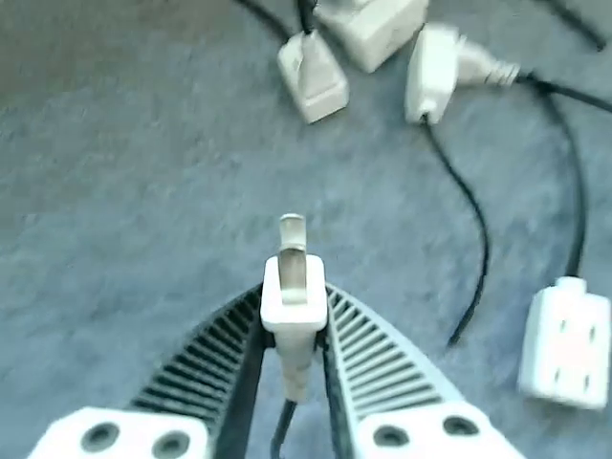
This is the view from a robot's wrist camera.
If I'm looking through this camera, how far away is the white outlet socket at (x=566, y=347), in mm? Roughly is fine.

About 187 mm

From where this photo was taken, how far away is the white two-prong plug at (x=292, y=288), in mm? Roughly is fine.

About 111 mm

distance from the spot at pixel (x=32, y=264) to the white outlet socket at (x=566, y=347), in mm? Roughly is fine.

About 302 mm

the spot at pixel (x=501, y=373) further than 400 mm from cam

No

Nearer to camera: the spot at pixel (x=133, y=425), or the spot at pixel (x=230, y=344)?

The spot at pixel (x=133, y=425)

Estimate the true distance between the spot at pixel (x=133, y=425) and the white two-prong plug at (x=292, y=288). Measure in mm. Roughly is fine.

About 50 mm

